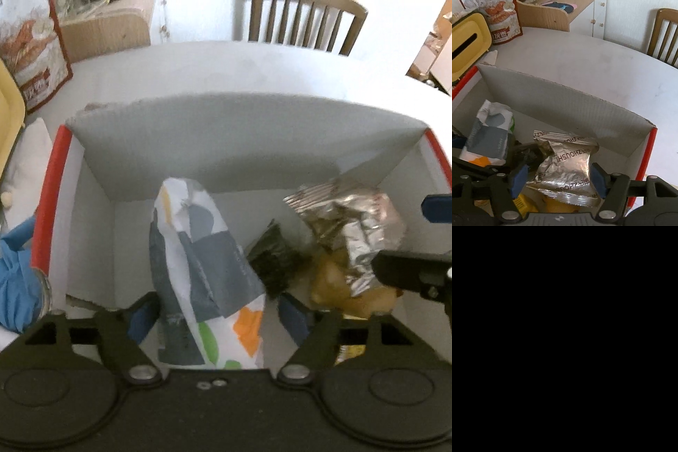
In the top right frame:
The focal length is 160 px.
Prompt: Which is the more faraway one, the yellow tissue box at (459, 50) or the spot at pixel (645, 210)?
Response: the yellow tissue box at (459, 50)

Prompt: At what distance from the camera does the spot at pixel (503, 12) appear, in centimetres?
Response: 37.0 centimetres

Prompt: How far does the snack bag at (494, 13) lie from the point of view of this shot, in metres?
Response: 0.361 metres

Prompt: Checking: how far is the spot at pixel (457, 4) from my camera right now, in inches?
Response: 14.2 inches

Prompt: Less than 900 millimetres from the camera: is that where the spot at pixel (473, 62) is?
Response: yes

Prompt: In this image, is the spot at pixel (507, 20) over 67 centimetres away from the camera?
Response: no

